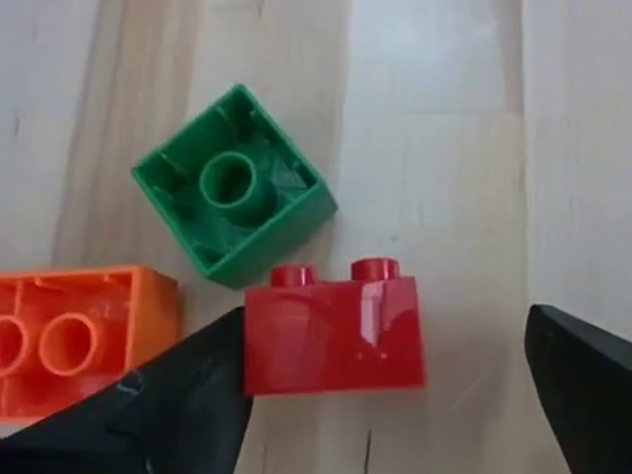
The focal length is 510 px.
**how far away is point column 290, row 147 from the camera in this shot
[centimetres] Just the number.**
10.9

**Is point column 238, row 161 at less than 20 cm from the camera? (Y/N)**
Y

**Which is nearer to the camera, would you say: point column 46, row 77 or point column 538, row 460?**
point column 538, row 460

